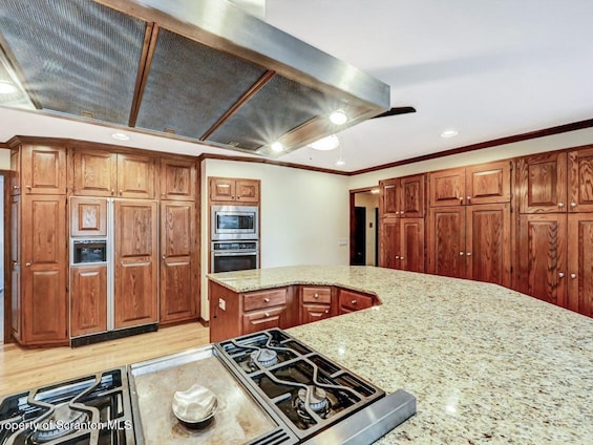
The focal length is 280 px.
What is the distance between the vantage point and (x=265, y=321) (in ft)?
7.39

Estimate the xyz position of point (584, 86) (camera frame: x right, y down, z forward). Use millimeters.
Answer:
(1945, -922, 1972)

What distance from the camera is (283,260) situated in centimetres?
414

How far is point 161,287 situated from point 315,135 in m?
3.08

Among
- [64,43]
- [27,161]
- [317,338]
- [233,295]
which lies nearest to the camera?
[64,43]

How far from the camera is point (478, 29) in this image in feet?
4.53

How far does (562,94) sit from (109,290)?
455 centimetres

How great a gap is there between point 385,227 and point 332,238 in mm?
920

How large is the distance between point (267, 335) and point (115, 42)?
3.51ft

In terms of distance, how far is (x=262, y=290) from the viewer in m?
2.21

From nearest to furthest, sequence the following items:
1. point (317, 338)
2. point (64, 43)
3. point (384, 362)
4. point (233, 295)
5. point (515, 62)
point (64, 43)
point (384, 362)
point (317, 338)
point (515, 62)
point (233, 295)

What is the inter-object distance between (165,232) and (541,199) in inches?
163

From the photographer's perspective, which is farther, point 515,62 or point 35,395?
point 515,62

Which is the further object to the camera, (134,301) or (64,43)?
(134,301)

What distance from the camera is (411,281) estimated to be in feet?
7.46

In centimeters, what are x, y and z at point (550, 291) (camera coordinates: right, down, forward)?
(243, 66, 278)

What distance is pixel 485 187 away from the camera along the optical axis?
3199mm

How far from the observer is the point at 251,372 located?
0.88m

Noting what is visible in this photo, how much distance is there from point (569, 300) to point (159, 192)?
4472 millimetres

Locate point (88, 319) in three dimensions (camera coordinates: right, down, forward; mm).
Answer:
(-2339, 1090, 3045)

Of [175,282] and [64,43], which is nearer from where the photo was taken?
[64,43]

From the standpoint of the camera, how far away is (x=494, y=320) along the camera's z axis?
53.4 inches

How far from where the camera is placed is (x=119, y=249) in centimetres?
320
